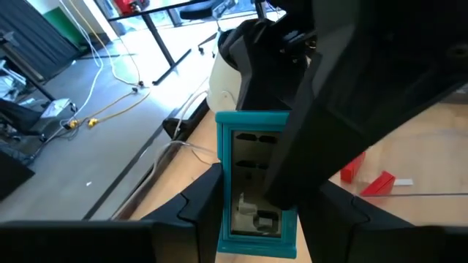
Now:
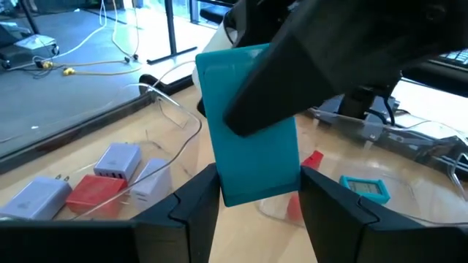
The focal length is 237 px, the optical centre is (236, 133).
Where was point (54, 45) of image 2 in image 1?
[71, 104]
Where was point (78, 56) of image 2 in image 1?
[94, 104]
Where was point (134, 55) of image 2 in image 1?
[140, 82]
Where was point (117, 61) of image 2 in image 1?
[127, 95]
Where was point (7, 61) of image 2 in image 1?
[42, 135]
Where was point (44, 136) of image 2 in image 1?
[112, 216]
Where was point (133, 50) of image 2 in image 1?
[136, 78]
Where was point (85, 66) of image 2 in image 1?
[103, 111]
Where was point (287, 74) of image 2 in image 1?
moved
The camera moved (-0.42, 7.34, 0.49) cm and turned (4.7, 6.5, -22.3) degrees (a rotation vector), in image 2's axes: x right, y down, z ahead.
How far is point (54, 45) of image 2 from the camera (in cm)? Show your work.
Same point in image 1: (71, 104)
Lens distortion: small
Corrected for the turn = (71, 104) rotated by (-4.7, -6.5, 22.3) degrees = (54, 52)
Shift in y = 52 - 45 = 7 px, too small to triangulate
Depth by eye ≈ 273.9 cm
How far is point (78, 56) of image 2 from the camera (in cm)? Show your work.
Same point in image 1: (94, 104)
Lens distortion: small
Corrected for the turn = (94, 104) rotated by (-4.7, -6.5, 22.3) degrees = (78, 62)
Shift in y = 62 - 56 = 6 px, too small to triangulate
Depth by eye ≈ 274.2 cm
